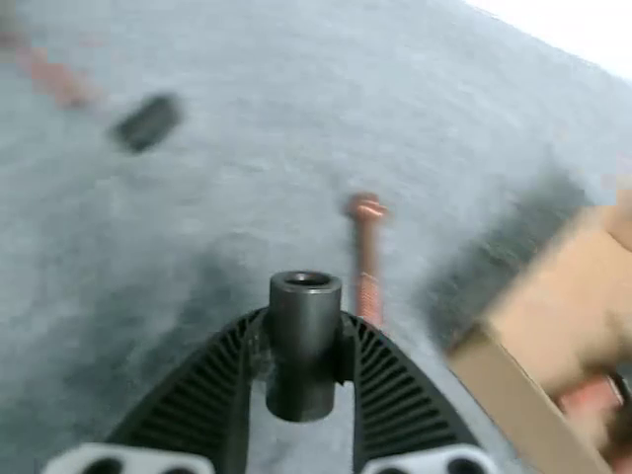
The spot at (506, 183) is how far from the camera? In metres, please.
0.270 m, roughly.

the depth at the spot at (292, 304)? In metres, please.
Its depth is about 0.113 m.

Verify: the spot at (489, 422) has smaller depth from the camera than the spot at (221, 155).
yes

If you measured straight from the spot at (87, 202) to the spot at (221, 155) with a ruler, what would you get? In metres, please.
That's roughly 0.066 m.

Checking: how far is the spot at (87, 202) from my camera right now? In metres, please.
About 0.195 m.

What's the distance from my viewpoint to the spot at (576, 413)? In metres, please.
I'd say 0.189 m.

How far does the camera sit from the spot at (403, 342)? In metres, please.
That's 0.196 m.

